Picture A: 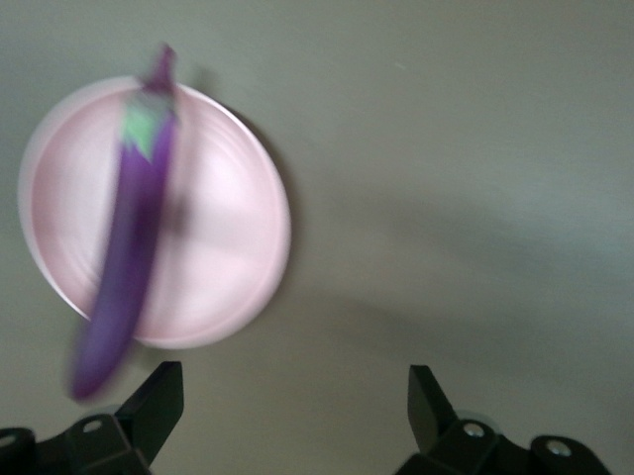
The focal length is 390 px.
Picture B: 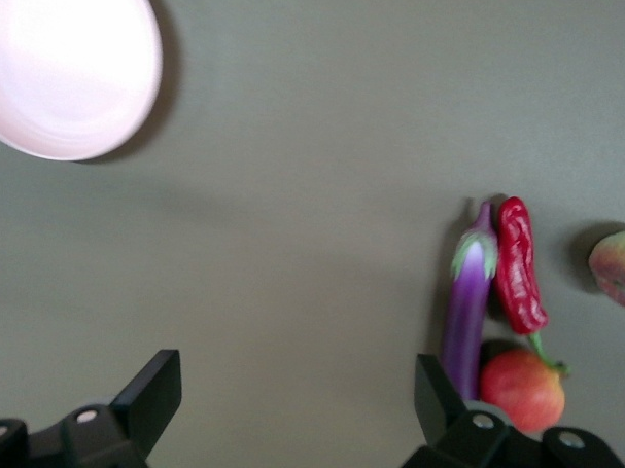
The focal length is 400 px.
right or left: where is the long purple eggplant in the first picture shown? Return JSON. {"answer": "left"}
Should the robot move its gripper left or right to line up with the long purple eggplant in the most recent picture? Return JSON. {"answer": "right"}
